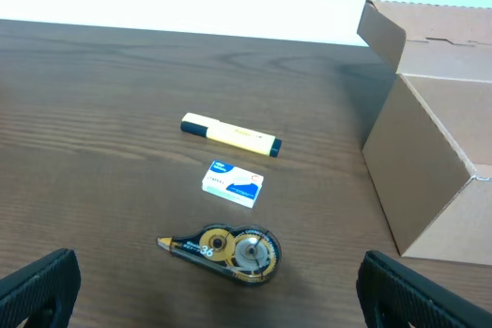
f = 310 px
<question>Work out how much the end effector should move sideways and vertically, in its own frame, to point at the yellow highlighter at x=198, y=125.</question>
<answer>left 2.0 cm, down 4.7 cm</answer>
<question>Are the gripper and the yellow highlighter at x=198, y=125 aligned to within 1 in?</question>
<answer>no</answer>
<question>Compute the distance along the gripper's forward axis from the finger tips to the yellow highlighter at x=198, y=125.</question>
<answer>26.1 cm</answer>
